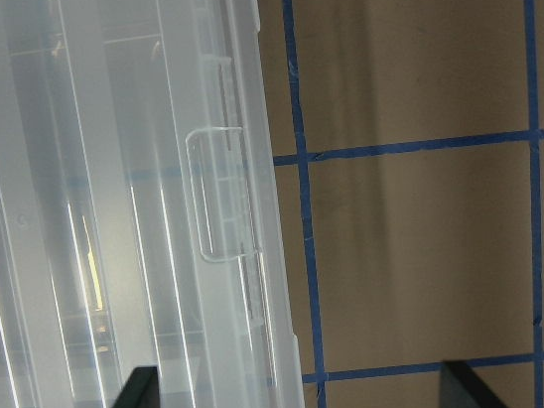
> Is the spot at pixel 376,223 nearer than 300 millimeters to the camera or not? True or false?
false
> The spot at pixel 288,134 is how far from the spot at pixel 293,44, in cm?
About 8.9 centimeters, straight-line.
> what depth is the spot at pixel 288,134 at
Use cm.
I'd say 47.1 centimeters.
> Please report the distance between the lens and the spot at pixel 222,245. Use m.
The depth is 0.342 meters.
